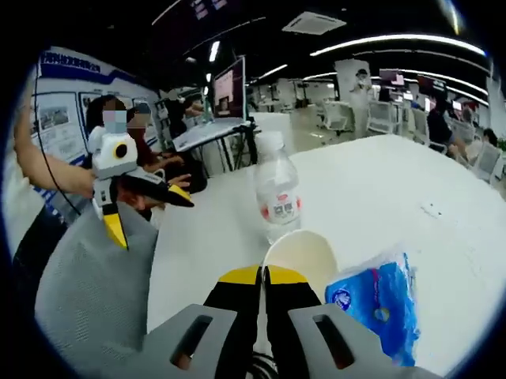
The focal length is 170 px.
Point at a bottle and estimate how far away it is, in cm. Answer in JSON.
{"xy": [277, 178], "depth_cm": 19.3}
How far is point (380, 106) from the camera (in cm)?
199.4
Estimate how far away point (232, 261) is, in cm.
25.1
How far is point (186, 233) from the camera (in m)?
0.326
